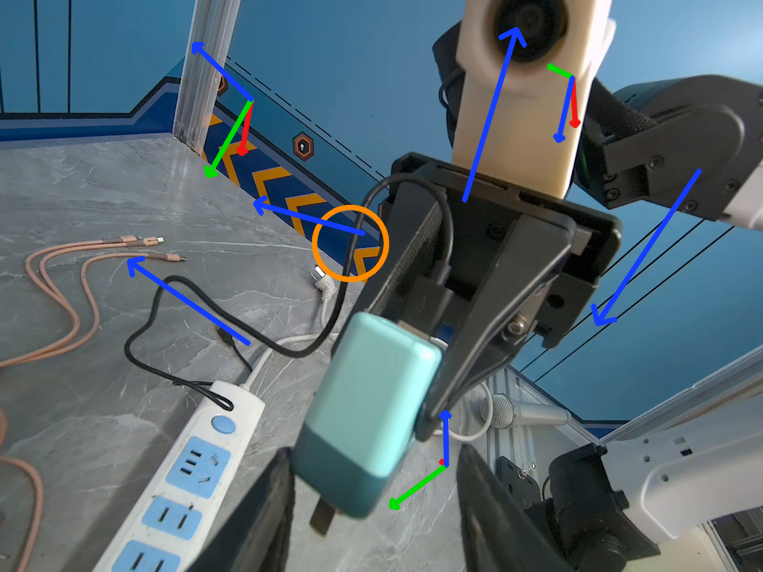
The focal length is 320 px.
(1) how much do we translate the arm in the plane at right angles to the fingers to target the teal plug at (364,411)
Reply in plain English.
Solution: It needs 0.4 centimetres left and 2.1 centimetres up.
